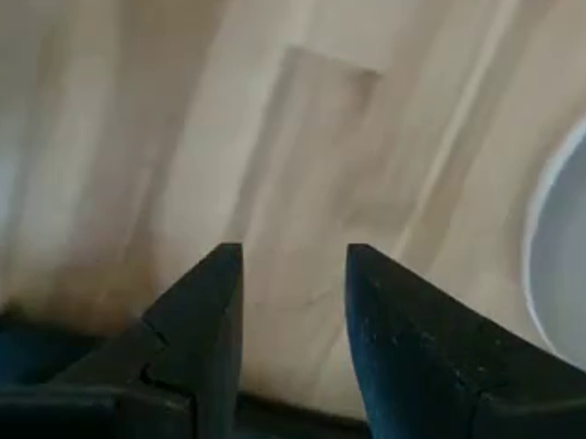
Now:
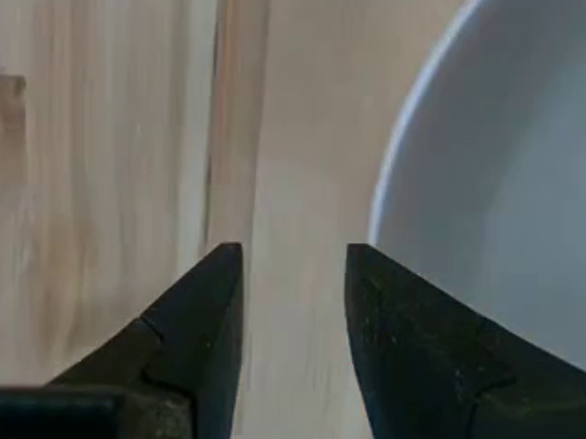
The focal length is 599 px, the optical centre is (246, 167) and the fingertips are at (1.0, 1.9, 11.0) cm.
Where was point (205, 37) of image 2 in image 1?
[477, 79]
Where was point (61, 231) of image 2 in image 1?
[368, 161]
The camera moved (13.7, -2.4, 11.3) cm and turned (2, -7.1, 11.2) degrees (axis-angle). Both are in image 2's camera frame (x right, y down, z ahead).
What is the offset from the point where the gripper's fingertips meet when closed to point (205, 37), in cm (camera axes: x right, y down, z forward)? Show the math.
Same point in image 1: (477, 79)
Lens distortion: small
With the camera's turn undone = (477, 79) rotated by (-2, 7.1, -11.2) degrees = (544, 43)
Shift in x = 544 - 205 = 339 px
Pixels from centre = 544 - 246 = 298 px
Depth = (focal length * move right - pixels from centre * move ahead) / shift = (599 * 13.7 - 298 * 11.3) / 339 = (8206.3 - 3367.4) / 339 = 4838.9 / 339 = 14.3 cm
Right of the camera = (x - centre x) * depth / focal length = (205 - 246) * 14.3 / 599 = -1.0 cm
Down from the camera = (y - centre y) * depth / focal length = (37 - 167) * 14.3 / 599 = -3.1 cm
From the fingertips = (right, down, depth) - fingertips = (-1.0, -3.1, 14.3) - (1.0, 1.9, 11.0) = (-2.0, -5.0, 3.3) cm
Between the fingers? no
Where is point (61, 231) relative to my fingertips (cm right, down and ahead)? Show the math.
Same point in image 1: (368, 161)
Lens distortion: small
With the camera's turn undone = (368, 161) rotated by (-2, 7.1, -11.2) degrees = (446, 150)
Shift in x = 446 - 61 = 385 px
Pixels from centre = 446 - 246 = 200 px
Depth = (focal length * move right - pixels from centre * move ahead) / shift = (599 * 13.7 - 200 * 11.3) / 385 = (8206.3 - 2260) / 385 = 5946.3 / 385 = 15.4 cm
Right of the camera = (x - centre x) * depth / focal length = (61 - 246) * 15.4 / 599 = -4.8 cm
Down from the camera = (y - centre y) * depth / focal length = (231 - 167) * 15.4 / 599 = 1.6 cm
From the fingertips = (right, down, depth) - fingertips = (-4.8, 1.6, 15.4) - (1.0, 1.9, 11.0) = (-5.8, -0.3, 4.4) cm
Between the fingers? no
